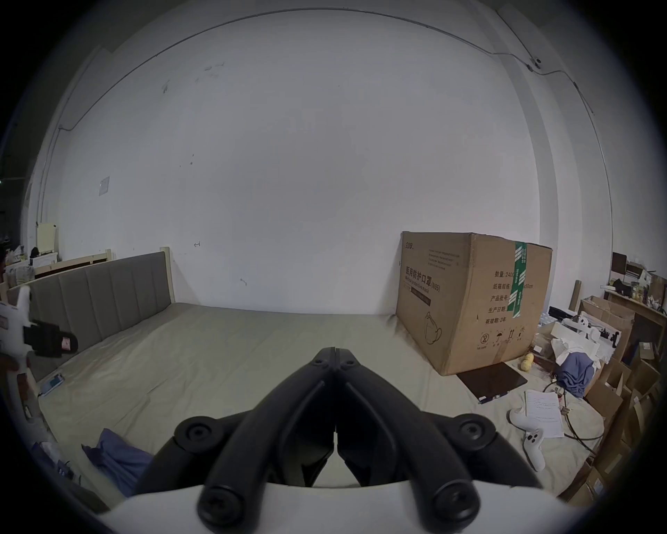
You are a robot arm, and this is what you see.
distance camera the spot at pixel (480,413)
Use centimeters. 35.3 cm
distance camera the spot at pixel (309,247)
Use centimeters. 108.6 cm
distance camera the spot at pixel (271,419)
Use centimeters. 5.2 cm
